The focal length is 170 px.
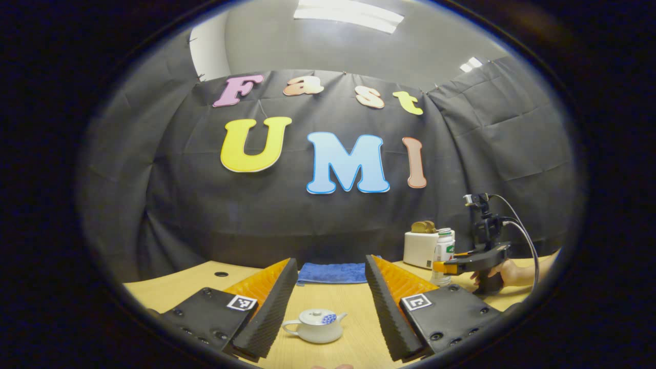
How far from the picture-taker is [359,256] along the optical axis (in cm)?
65.0

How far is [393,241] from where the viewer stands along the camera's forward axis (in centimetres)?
68.0

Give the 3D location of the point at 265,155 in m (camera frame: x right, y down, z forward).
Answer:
(-0.288, -0.176, 0.692)

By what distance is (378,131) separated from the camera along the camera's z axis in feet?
2.611

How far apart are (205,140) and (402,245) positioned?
3.881 feet

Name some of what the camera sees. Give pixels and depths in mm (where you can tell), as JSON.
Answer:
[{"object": "white teapot", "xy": [314, 325]}, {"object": "bottle", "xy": [443, 254], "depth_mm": 328}]

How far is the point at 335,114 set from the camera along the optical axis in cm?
79.1

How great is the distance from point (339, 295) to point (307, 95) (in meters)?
1.075

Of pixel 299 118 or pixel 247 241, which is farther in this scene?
pixel 299 118

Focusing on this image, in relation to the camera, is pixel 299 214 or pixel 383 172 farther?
pixel 383 172

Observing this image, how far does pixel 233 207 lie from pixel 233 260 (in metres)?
0.276

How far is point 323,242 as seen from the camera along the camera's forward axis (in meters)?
0.647

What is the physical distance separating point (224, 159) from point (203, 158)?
143 millimetres

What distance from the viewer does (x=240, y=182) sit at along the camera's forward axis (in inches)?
25.83

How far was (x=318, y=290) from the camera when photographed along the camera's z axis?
0.433 m

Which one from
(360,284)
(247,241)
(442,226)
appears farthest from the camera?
(442,226)

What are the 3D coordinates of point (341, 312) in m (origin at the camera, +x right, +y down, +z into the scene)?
(0.031, 0.337, 0.286)

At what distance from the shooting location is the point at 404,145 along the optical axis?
79.9 centimetres
